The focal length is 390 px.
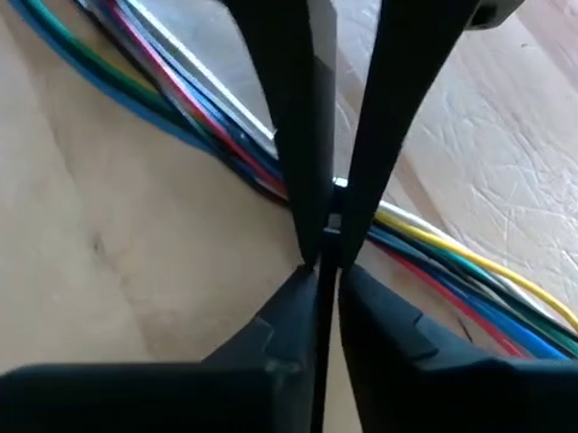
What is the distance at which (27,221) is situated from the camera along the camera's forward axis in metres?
0.111

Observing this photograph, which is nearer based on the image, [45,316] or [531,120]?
[45,316]

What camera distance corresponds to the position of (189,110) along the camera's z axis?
0.126 meters

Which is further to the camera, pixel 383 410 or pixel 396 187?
pixel 396 187

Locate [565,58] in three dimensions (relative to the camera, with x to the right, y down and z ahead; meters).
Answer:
(0.112, -0.064, 0.154)

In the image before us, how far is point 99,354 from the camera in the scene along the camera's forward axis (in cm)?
10.2

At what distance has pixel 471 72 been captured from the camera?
146 millimetres

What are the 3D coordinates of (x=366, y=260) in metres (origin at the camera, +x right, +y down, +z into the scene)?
(0.024, 0.013, 0.119)

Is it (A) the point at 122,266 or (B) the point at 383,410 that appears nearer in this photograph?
(B) the point at 383,410

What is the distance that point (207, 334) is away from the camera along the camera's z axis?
0.107m

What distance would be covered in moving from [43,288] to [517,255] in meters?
0.142

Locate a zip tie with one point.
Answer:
(337,184)

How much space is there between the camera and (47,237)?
110mm

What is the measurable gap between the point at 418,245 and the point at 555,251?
50 mm

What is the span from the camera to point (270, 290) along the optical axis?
113 millimetres

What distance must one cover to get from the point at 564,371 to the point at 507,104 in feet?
0.445

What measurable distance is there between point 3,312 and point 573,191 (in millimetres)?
182

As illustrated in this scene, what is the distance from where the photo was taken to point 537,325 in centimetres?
11.4
